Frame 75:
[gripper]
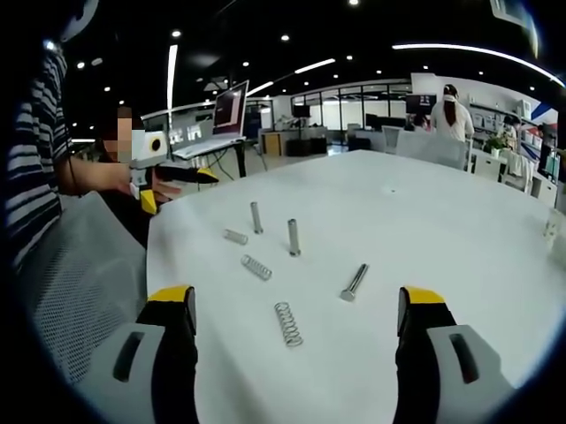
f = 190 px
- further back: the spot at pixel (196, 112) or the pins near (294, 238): spot at pixel (196, 112)
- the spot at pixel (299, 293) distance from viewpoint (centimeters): 21.0
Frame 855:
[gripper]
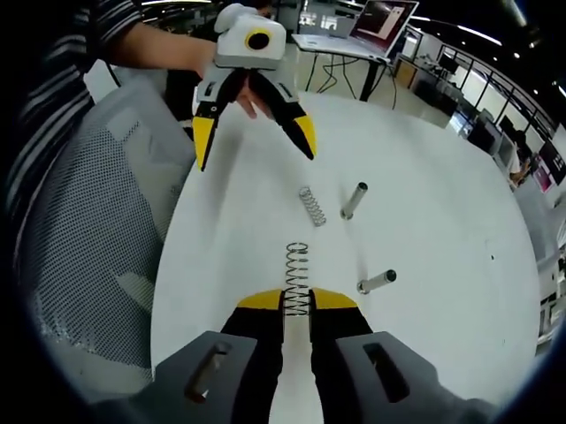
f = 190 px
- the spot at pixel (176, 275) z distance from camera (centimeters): 17.4
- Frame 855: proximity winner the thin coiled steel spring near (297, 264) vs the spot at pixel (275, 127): thin coiled steel spring near (297, 264)
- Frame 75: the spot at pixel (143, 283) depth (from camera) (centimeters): 24.3
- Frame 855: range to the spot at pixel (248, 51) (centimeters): 14.4
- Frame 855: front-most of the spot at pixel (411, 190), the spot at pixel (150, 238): spot at pixel (150, 238)
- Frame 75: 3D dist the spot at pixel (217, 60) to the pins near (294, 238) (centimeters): 510.8
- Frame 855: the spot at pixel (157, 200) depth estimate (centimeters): 21.7
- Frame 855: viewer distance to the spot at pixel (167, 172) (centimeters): 23.2
